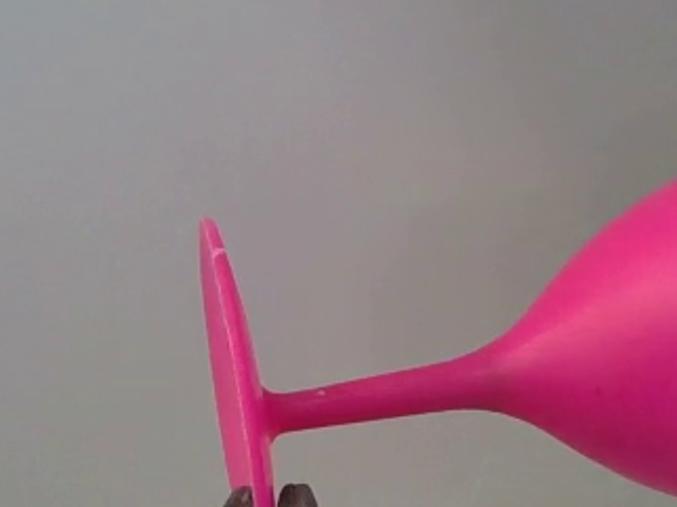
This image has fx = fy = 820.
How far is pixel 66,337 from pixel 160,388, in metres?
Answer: 0.038 metres
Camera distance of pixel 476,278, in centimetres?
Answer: 32.7 centimetres
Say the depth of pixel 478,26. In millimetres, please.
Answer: 323 millimetres
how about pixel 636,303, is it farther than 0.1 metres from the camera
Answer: yes
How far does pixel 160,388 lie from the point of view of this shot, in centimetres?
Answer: 28.6 centimetres
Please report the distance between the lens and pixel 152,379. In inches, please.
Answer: 11.2 inches
